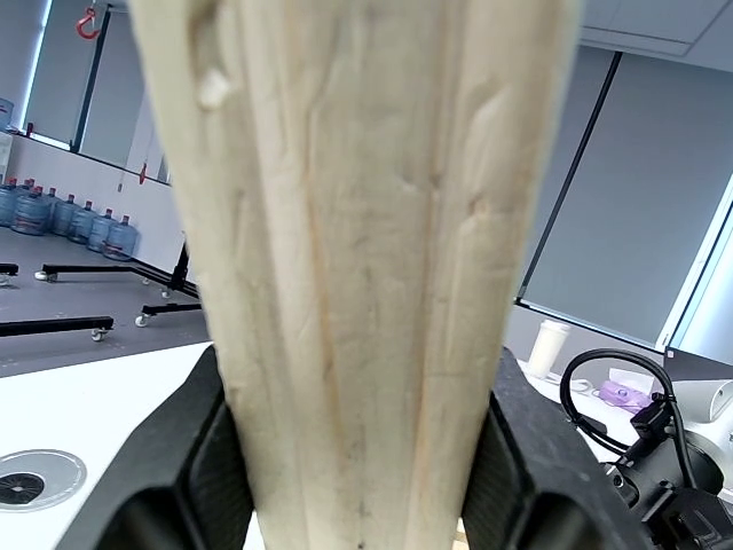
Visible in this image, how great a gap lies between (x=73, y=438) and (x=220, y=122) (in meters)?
0.336

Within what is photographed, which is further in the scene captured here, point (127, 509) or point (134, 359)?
point (134, 359)

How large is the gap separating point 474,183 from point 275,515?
0.066 m

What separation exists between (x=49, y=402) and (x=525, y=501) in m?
0.387

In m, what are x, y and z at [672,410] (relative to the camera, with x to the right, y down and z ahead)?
(0.219, 0.079, 0.248)

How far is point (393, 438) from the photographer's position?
6.3 centimetres

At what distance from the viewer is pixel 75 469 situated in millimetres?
244

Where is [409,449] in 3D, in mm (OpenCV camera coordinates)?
(8, 27, 63)

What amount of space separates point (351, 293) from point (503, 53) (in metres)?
0.047

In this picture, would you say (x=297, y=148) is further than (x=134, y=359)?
No

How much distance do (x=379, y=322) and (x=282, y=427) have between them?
2.5cm

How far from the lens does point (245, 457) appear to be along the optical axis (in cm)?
6.1

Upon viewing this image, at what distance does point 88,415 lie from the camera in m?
0.300

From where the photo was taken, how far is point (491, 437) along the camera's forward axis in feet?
0.205

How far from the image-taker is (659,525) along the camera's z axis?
0.212m

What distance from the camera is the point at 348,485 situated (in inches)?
2.60

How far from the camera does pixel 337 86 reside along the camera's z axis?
4.4 cm

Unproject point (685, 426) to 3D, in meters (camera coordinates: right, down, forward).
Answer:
(0.229, 0.091, 0.248)

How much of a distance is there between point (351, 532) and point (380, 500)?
0.011m

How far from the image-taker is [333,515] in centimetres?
7.0
